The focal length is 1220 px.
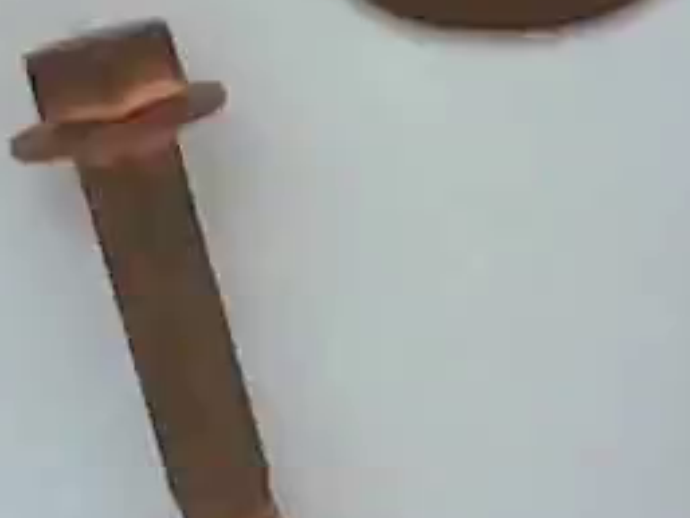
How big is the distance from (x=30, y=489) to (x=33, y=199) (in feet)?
0.197

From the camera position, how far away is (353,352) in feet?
0.834

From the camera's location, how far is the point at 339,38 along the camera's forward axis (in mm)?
254

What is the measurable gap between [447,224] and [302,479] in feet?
0.195

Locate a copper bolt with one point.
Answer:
(181,395)

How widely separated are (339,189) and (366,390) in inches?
1.62

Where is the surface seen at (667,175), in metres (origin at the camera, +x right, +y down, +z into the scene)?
(0.063, -0.017, 0.260)

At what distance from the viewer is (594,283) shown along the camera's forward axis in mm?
259

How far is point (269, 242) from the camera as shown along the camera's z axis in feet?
0.828

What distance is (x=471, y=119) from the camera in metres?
0.256

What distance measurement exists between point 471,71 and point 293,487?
0.301 ft

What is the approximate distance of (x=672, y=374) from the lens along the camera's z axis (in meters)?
0.260

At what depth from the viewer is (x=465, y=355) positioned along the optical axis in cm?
25.6

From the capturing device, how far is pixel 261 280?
0.252 metres

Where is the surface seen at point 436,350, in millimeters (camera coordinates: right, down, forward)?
(18, 18, 256)
